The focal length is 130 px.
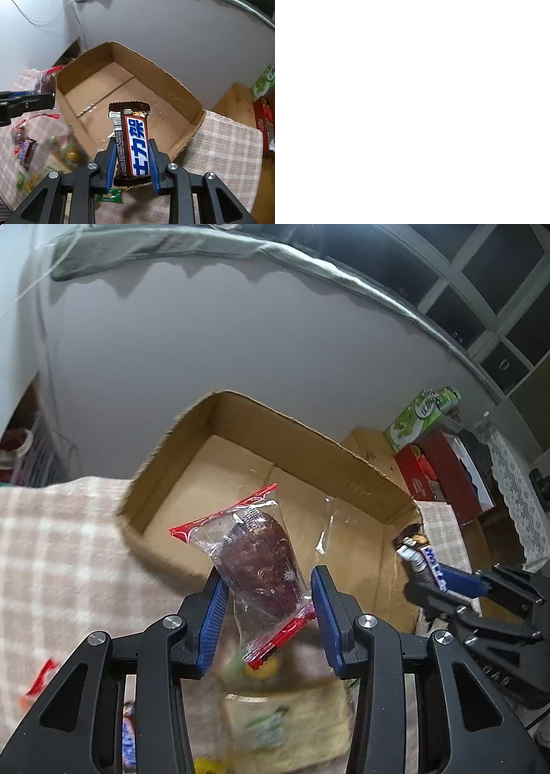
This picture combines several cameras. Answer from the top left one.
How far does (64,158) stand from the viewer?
206mm

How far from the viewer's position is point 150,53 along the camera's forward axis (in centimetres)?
64.6

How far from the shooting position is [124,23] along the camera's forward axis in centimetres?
51.8

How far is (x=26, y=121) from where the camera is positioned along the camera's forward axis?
0.24 metres

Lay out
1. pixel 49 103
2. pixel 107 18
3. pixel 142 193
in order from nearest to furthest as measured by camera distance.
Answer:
pixel 49 103
pixel 142 193
pixel 107 18

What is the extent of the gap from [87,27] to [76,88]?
53.5 centimetres

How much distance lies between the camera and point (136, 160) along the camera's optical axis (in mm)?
100

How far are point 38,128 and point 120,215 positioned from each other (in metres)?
0.26

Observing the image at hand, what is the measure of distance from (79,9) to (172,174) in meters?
0.77

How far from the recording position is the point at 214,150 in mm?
204

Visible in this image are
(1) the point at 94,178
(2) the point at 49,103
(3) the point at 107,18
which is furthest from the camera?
(3) the point at 107,18

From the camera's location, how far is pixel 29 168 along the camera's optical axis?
0.619 feet

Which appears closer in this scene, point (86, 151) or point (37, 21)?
point (86, 151)

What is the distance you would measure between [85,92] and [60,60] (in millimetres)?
659

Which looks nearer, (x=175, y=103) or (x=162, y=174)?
(x=162, y=174)

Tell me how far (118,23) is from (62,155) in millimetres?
610

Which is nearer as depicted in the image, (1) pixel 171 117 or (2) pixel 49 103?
(2) pixel 49 103

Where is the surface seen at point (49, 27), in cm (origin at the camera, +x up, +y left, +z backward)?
(39.8, 40.8, -39.8)

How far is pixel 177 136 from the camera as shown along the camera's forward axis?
0.708ft

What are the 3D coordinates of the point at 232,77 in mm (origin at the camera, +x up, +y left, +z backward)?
(192, -540, -564)

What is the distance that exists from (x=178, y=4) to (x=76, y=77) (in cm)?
47.5

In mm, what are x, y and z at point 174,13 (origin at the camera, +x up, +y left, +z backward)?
(406, -163, -404)

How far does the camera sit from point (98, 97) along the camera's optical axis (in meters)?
0.26
